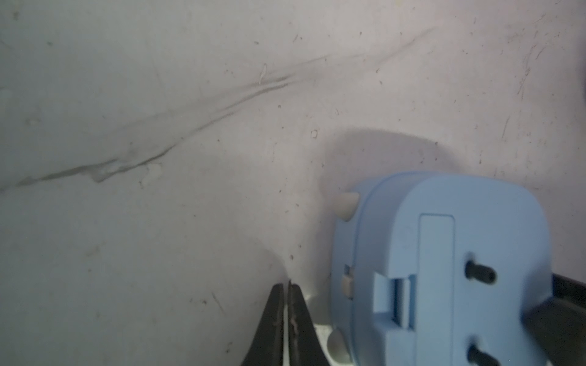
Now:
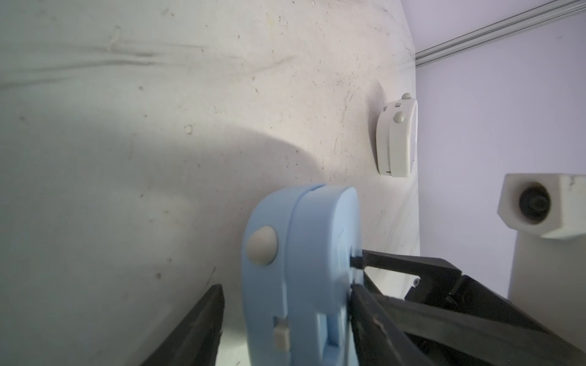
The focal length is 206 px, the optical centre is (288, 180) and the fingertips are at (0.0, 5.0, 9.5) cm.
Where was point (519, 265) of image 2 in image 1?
out of view
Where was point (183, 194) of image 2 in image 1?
[310, 191]
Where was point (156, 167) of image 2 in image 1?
[290, 168]
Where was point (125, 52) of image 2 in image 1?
[269, 81]
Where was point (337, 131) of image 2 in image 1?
[510, 108]
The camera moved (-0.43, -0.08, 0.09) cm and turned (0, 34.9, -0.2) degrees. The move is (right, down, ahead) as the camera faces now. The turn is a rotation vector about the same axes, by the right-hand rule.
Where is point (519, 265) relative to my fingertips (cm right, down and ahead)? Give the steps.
In image 1: out of view, so can't triangulate
Depth ≈ 12.3 cm
Right of the camera ≈ 13.9 cm
Down from the camera ≈ 4.8 cm
From the fingertips = (right, down, depth) − fingertips = (13.9, 4.8, 12.3) − (0.0, 5.0, 9.5) = (13.9, -0.2, 2.8) cm
Between the fingers? no
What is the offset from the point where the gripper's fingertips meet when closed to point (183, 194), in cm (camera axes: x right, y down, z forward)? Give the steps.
In image 1: (310, 191)
Lens distortion: small
With the camera's turn undone = (310, 191) rotated by (0, -34.9, 0.2) degrees = (175, 192)
Disparity in x = 175 − 183 = -8 px, too small to triangulate
Depth ≈ 9.1 cm
Right of the camera = (x − centre x) × depth ÷ focal length = (183 − 288) × 9.1 ÷ 206 = -4.6 cm
Down from the camera = (y − centre y) × depth ÷ focal length = (194 − 180) × 9.1 ÷ 206 = 0.6 cm
From the fingertips = (right, down, depth) − fingertips = (-4.6, 0.6, 9.1) − (0.0, 5.0, 9.5) = (-4.6, -4.4, -0.4) cm
Between the fingers? no
